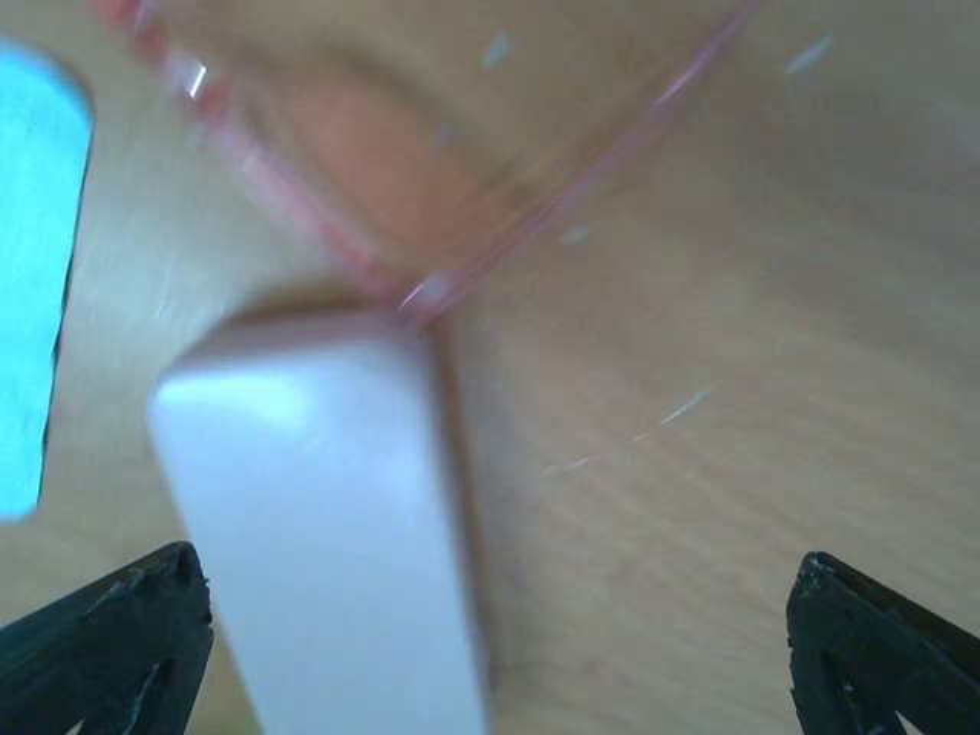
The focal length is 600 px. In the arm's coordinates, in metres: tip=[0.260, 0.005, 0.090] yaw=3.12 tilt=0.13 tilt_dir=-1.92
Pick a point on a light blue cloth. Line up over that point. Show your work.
Light blue cloth: pixel (46, 118)
Where the gripper would land: (487, 379)
Gap right in the image ≈ -0.106 m
Gap up in the image ≈ 0.072 m
Image right, in the arm's axes = (cos(yaw), sin(yaw)) = (cos(3.12), sin(3.12)) = (-1.000, 0.022)
Image up, in the arm's axes = (-sin(yaw), cos(yaw)) = (-0.022, -1.000)
Move = gap right * image right + gap up * image up = -0.106 * (-1.000, 0.022) + 0.072 * (-0.022, -1.000) = (0.104, -0.074) m
New position = tip + move = (0.260, 0.005) + (0.104, -0.074) = (0.364, -0.069) m
Distance to move = sqrt(0.104^2 + (-0.074)^2) = 0.128 m
Lined up before the move (within 0.02 m)? 0.128 >= 0.02, so no
